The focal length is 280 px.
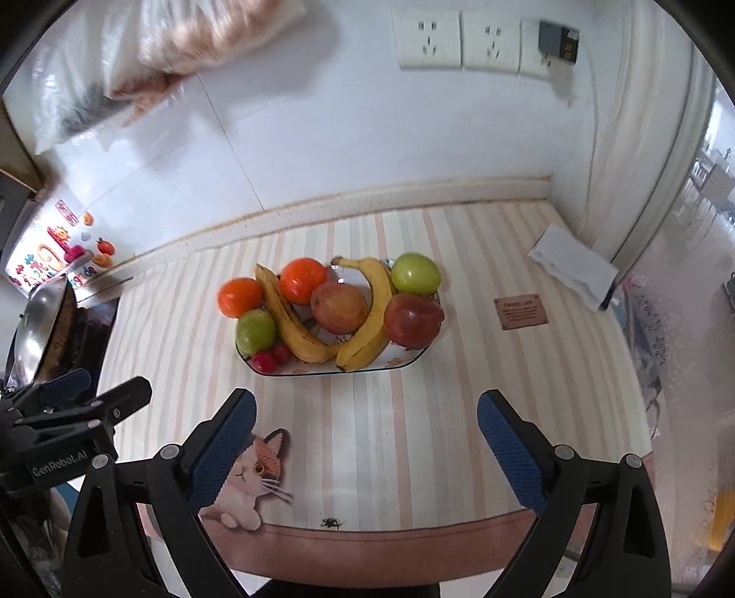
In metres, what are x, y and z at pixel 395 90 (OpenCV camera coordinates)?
(0.041, -0.305, 0.303)

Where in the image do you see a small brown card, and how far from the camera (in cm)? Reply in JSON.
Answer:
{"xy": [521, 312], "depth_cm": 35.0}

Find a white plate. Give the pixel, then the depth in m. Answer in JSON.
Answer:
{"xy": [404, 361], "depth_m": 0.316}

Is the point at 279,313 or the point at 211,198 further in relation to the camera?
the point at 211,198

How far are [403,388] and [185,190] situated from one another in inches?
19.10

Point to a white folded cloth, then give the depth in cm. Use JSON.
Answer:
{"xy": [573, 267], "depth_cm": 34.9}

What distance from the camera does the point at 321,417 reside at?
322mm

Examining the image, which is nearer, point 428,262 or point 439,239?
point 428,262

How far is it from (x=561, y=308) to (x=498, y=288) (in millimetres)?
104

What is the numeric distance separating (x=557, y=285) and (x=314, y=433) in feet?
1.313

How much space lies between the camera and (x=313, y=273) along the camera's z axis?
0.356m

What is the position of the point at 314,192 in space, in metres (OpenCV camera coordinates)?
(-0.088, -0.206, 0.456)

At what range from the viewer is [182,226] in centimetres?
47.2

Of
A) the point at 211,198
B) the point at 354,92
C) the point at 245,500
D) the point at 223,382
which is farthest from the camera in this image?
the point at 211,198

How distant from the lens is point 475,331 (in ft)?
1.140

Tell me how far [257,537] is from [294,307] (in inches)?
12.45

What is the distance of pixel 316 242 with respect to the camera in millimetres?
472

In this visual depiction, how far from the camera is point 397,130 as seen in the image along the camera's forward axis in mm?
362

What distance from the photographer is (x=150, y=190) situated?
0.378 meters

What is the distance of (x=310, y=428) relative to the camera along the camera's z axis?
0.317 metres
